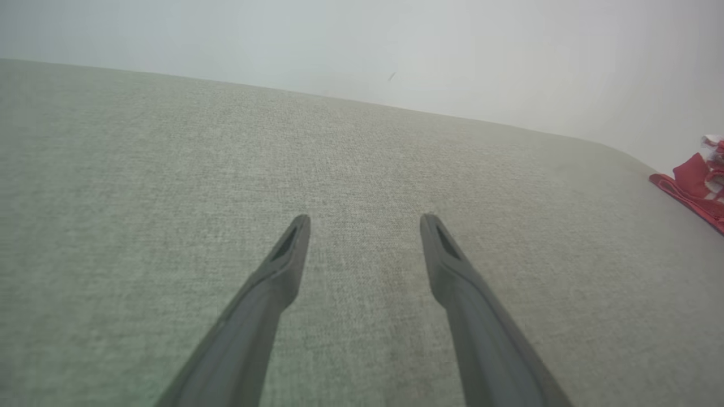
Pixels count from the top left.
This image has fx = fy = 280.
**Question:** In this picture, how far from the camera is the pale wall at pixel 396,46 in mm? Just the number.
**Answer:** 450

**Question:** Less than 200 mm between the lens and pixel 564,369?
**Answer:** Yes.

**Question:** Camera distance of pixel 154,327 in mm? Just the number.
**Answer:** 85

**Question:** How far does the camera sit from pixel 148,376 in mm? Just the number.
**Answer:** 76

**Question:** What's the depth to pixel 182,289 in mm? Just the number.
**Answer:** 95

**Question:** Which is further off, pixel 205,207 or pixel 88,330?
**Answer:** pixel 205,207

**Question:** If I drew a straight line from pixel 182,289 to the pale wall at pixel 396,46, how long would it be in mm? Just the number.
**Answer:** 486

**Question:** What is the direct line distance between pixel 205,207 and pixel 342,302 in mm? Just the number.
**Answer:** 76

